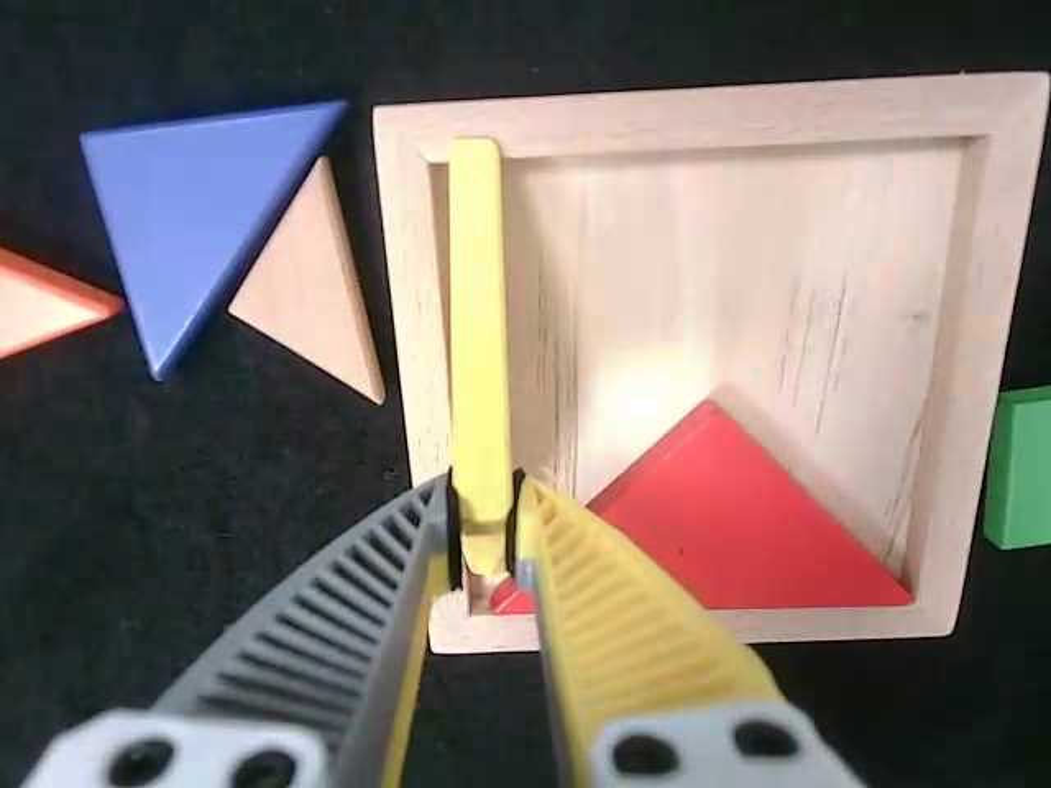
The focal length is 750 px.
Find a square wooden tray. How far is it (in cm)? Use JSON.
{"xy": [797, 253], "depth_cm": 14.0}
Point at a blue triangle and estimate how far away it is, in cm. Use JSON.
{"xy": [188, 189], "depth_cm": 13.2}
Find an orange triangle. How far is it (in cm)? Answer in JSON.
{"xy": [45, 304], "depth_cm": 14.5}
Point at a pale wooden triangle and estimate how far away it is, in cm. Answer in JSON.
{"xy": [298, 296], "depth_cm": 14.1}
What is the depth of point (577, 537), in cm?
11.2
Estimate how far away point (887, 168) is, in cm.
13.4
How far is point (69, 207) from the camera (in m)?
0.140
